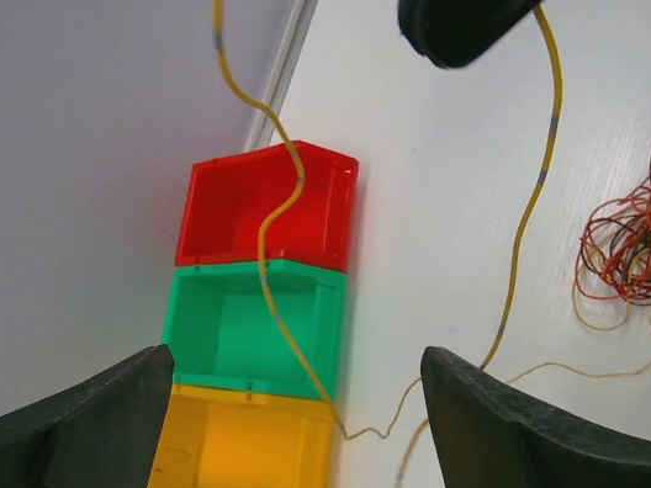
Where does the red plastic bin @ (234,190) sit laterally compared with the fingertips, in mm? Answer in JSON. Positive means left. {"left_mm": 86}
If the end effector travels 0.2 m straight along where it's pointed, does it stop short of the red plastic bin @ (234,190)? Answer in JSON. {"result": true}
